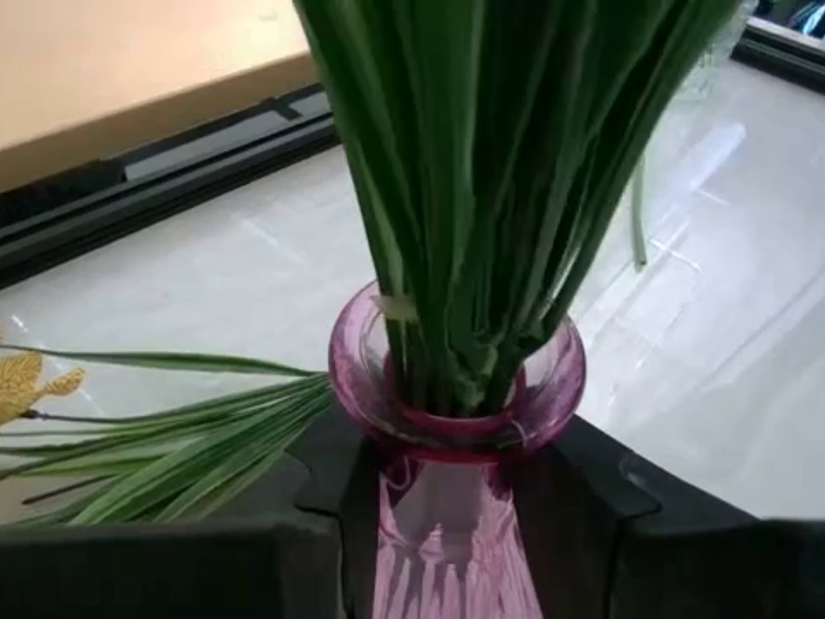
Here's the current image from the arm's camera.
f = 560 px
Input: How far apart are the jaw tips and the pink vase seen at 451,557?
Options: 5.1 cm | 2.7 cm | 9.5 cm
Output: 2.7 cm
